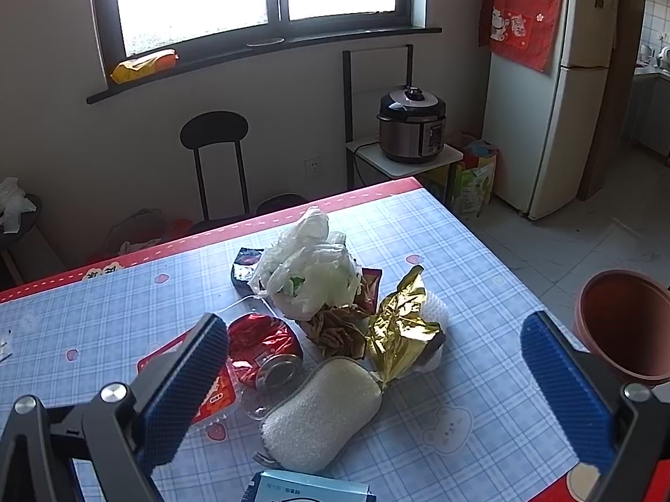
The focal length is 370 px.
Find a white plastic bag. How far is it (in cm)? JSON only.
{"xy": [308, 272], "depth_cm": 41.1}
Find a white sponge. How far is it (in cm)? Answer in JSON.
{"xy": [304, 432], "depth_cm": 34.4}
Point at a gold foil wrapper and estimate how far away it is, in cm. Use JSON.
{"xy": [397, 336], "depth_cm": 40.2}
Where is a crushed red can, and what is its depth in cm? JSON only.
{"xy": [264, 352], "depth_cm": 42.7}
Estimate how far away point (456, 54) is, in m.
1.77
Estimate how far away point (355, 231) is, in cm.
67.8
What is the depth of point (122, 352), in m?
0.43
